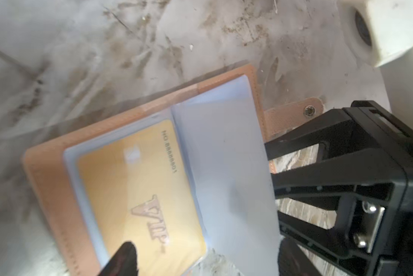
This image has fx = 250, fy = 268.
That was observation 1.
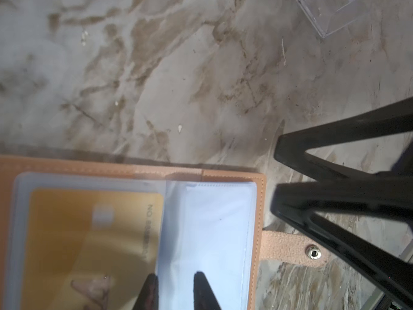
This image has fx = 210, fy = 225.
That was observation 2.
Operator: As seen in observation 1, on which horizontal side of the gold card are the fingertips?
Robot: right
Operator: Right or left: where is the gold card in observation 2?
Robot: left
